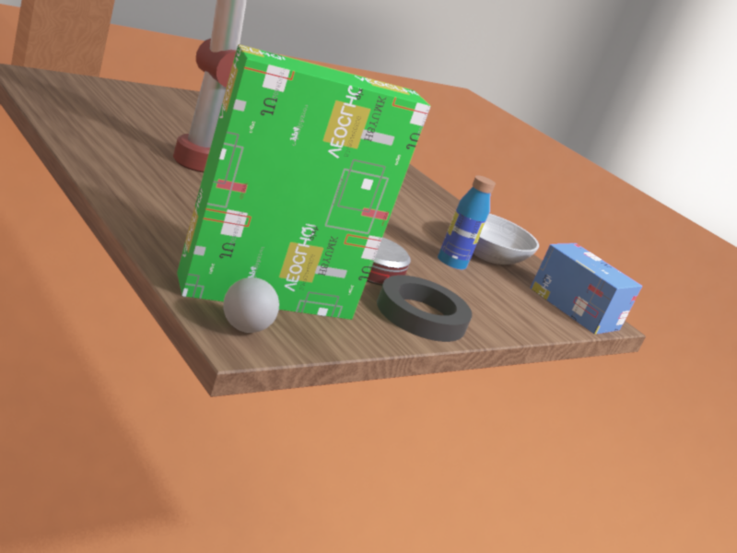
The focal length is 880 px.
What is the distance between the camera and the point at x=577, y=292? Use inches. No need to be exact.
=> roughly 48 inches
How far away from the viewer does the bowl near x=507, y=238 sit? Use inches. No need to be exact.
=> roughly 55 inches
What distance is the ball near x=251, y=305 from the camera at? Use inches. No need to be exact.
=> roughly 35 inches
Is the bottle near x=467, y=224 farther from the camera than the point at x=99, y=226? Yes or no?
=> yes
Tell me the distance between the bottle near x=467, y=224 and the point at x=99, y=226. Use inches. No need to be exact.
=> roughly 20 inches
depth of the point at x=281, y=450
Use inches. No need to be exact.
=> roughly 87 inches
Quick one: depth of the point at x=196, y=188? Use inches. No need to be exact.
=> roughly 48 inches
